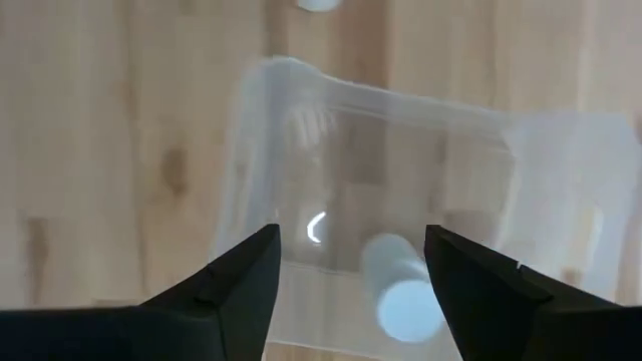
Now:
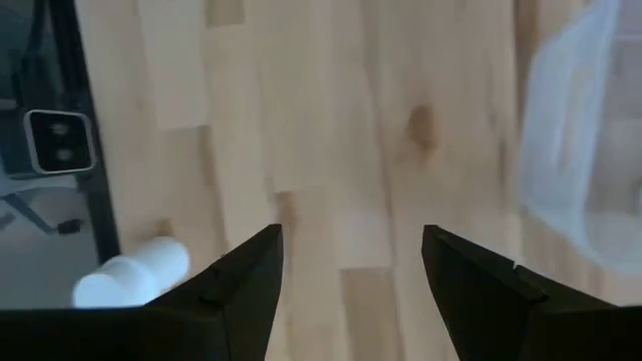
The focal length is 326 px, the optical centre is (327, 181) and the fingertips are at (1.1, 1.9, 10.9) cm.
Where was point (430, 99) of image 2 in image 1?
[184, 146]
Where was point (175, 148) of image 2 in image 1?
out of view
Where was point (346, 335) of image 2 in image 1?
out of view
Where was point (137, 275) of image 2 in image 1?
out of view
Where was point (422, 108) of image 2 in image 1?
[176, 152]
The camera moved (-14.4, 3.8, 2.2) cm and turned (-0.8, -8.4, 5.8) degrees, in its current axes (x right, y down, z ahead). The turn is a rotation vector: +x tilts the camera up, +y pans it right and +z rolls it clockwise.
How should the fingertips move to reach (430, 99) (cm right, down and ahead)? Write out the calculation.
In image 1: (184, 146)
Lens distortion: small
With the camera's turn undone = (184, 146) rotated by (0.8, 8.4, -5.8) degrees = (235, 155)
Disparity in x = 235 - 430 = -195 px
Pixels from centre = 235 - 327 = -92 px
Depth = (focal length × move right - pixels from centre × move ahead) / disparity = (326 × (-14.4) - (-92) × 2.2) / (-195) = (-4694.4 - (-202.4)) / (-195) = -4492 / (-195) = 23.0 cm
Right of the camera = (x - centre x) × depth / focal length = (430 - 327) × 23.0 / 326 = 7.3 cm
Down from the camera = (y - centre y) × depth / focal length = (99 - 181) × 23.0 / 326 = -5.8 cm
Offset = (right, down, depth) - fingertips = (7.3, -5.8, 23.0) - (1.1, 1.9, 10.9) = (6.2, -7.7, 12.1) cm
If I closed now, would that point be between the fingertips? no
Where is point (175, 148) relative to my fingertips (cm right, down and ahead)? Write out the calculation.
In image 1: out of view, so can't triangulate
Depth by eye ≈ 25.7 cm
Right of the camera = (x - centre x) × depth / focal length = (175 - 327) × 25.7 / 326 = -12.0 cm
Down from the camera = (y - centre y) × depth / focal length = (148 - 181) × 25.7 / 326 = -2.6 cm
Offset = (right, down, depth) - fingertips = (-12.0, -2.6, 25.7) - (1.1, 1.9, 10.9) = (-13.1, -4.5, 14.8) cm
If I closed now, would that point be between the fingertips? no
